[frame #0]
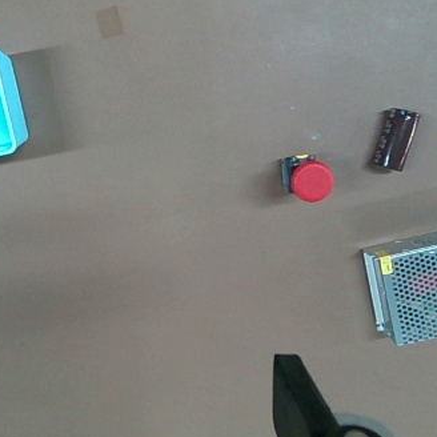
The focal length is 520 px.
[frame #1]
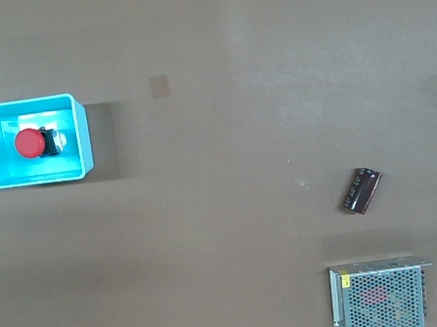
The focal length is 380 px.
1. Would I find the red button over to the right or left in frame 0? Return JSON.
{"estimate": "right"}
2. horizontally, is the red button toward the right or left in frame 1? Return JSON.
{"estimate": "left"}
